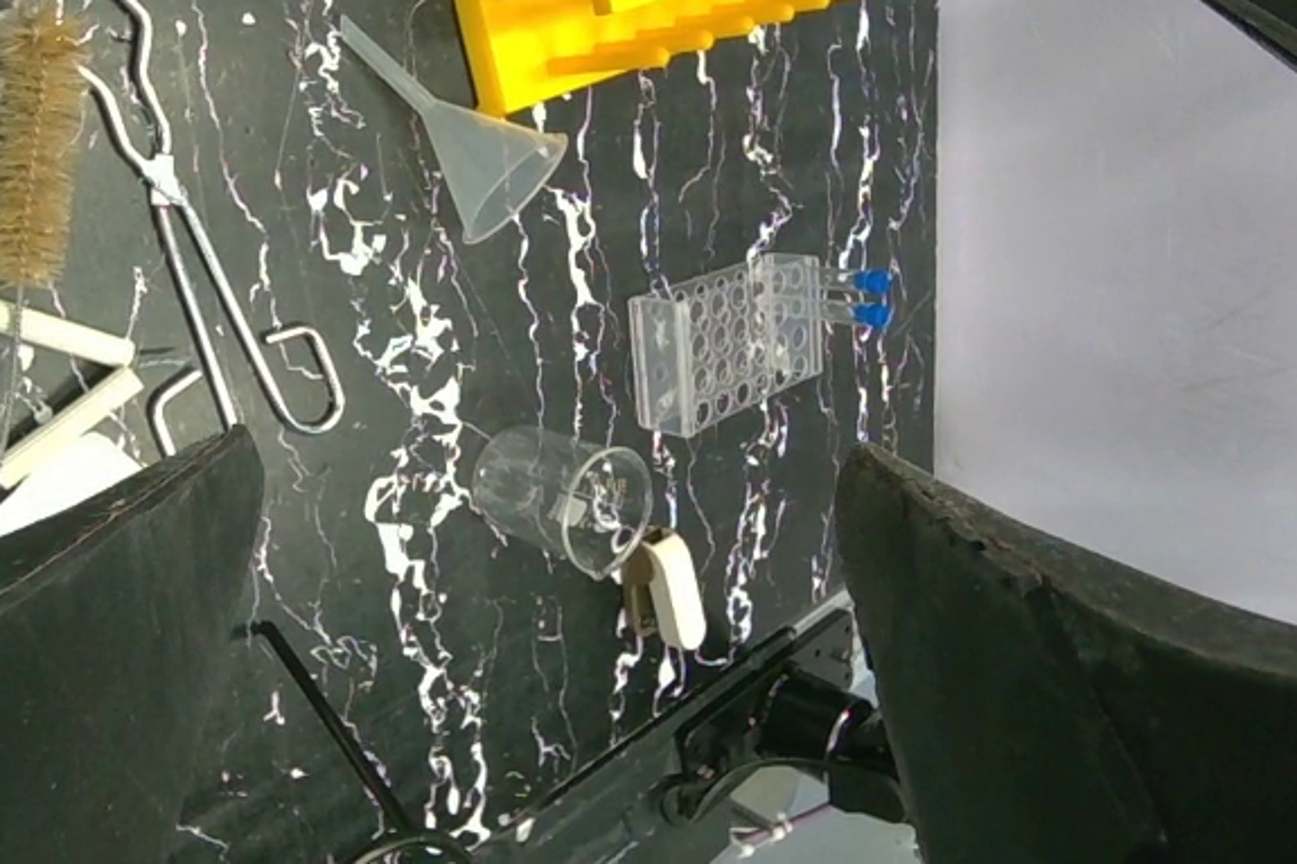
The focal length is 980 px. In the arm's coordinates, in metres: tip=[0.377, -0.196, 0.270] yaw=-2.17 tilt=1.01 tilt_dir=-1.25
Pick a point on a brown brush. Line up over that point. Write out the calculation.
Brown brush: pixel (32, 152)
Where the gripper would land: (33, 310)
Gap right in the picture ≈ -0.001 m
Gap up in the picture ≈ 0.051 m
Picture right, in the arm's axes = (cos(yaw), sin(yaw)) = (cos(-2.17), sin(-2.17)) = (-0.564, -0.826)
Picture up, in the arm's axes = (-sin(yaw), cos(yaw)) = (0.826, -0.564)
Move = gap right × picture right + gap up × picture up = -0.001 × (-0.564, -0.826) + 0.051 × (0.826, -0.564) = (0.043, -0.028) m
Goal = tip + move = (0.377, -0.196) + (0.043, -0.028) = (0.420, -0.224) m
Distance to move = √(0.043² + (-0.028)²) = 0.051 m
Lined up before the move (within 0.02 m)? 0.051 ≥ 0.02, so no
